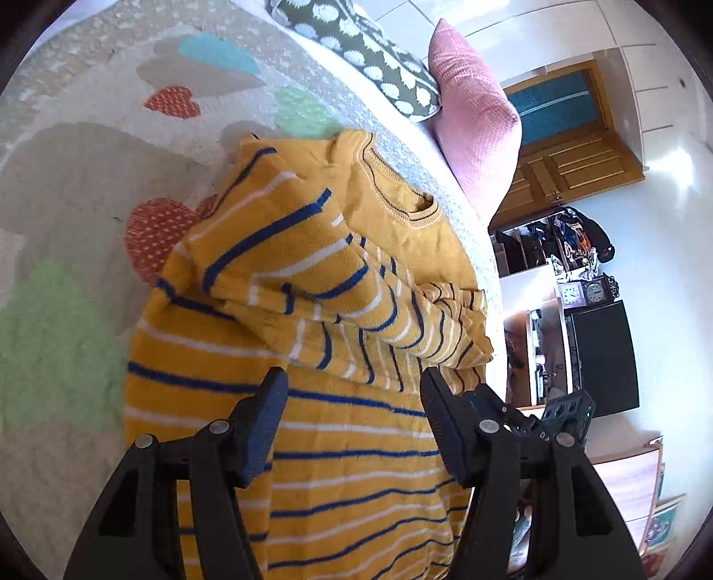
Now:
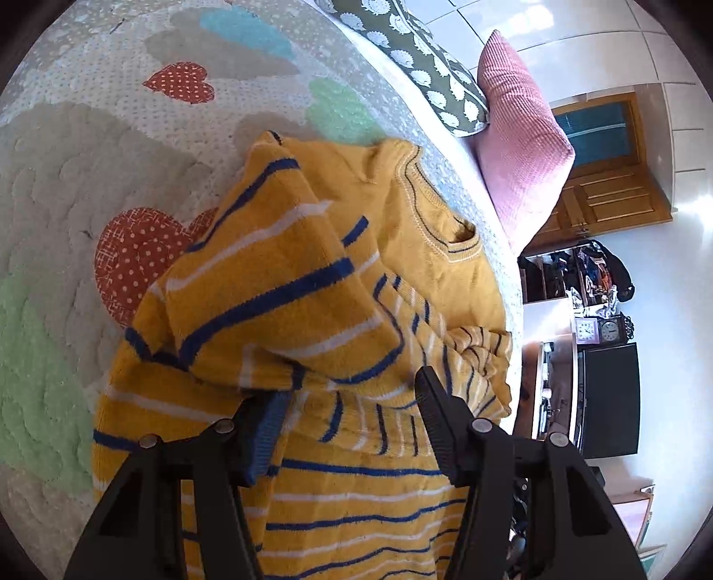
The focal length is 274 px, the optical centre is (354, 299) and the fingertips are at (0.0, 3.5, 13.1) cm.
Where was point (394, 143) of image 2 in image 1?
[350, 133]
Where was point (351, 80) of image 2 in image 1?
[309, 85]
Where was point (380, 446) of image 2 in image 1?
[367, 375]
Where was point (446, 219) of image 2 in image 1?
[405, 192]
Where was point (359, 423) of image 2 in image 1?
[346, 350]
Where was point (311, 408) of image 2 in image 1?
[307, 338]
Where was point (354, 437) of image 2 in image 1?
[344, 364]
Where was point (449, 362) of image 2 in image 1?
[419, 304]
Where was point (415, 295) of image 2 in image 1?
[380, 252]
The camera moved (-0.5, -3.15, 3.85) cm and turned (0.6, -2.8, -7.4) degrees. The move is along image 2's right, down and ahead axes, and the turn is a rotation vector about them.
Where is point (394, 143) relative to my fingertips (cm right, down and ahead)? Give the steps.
Match in image 1: (350, 133)
Lens distortion: too large to triangulate
Depth ≈ 20.9 cm
Right of the camera ≈ 3.5 cm
Down from the camera ≈ -13.6 cm
Offset = (right, down, depth) − fingertips = (3.5, -13.6, 20.9) − (0.0, 3.5, 13.1) = (3.5, -17.1, 7.8) cm
If I closed now, would that point be between the fingertips? no
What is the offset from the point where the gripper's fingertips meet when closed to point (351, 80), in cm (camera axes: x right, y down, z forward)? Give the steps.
Match in image 1: (309, 85)
Lens distortion: too large to triangulate
Depth ≈ 21.0 cm
Right of the camera ≈ -0.3 cm
Down from the camera ≈ -21.9 cm
Offset = (right, down, depth) − fingertips = (-0.3, -21.9, 21.0) − (0.0, 3.5, 13.1) = (-0.3, -25.4, 7.9) cm
If I closed now, would that point be between the fingertips? no
